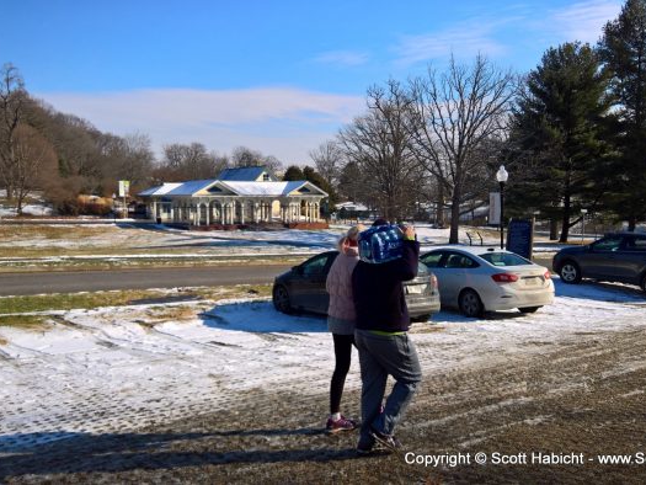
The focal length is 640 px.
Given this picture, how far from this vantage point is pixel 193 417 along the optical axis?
605 centimetres

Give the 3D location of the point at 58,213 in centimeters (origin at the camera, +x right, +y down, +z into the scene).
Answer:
(-2955, -323, 7273)

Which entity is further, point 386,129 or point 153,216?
point 153,216

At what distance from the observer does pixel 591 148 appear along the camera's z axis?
1602 inches

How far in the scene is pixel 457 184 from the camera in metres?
39.0

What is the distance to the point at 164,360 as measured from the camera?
866cm

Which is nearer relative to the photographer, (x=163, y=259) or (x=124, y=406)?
(x=124, y=406)

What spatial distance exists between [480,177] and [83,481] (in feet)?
123

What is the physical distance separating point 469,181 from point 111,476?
1468 inches

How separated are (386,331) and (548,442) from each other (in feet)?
5.58

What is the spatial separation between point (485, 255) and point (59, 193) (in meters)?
71.0

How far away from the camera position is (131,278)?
19.3m

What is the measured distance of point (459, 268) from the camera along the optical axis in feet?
42.0

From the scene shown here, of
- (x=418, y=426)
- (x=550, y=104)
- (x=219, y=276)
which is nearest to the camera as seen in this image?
(x=418, y=426)

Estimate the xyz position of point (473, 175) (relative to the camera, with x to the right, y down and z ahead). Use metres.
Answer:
(9.45, -4.22, 39.97)

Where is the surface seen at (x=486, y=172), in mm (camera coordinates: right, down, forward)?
(10562, -4484, 40961)

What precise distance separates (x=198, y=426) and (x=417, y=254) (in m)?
2.57

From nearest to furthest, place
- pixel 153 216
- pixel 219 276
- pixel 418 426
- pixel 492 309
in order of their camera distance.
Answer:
pixel 418 426
pixel 492 309
pixel 219 276
pixel 153 216

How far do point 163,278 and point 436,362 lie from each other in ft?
41.3

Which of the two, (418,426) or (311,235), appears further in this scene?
(311,235)

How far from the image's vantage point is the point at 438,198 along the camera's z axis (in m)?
42.2

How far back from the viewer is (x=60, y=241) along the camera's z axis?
43.6 metres

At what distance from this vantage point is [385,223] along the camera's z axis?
5087 millimetres
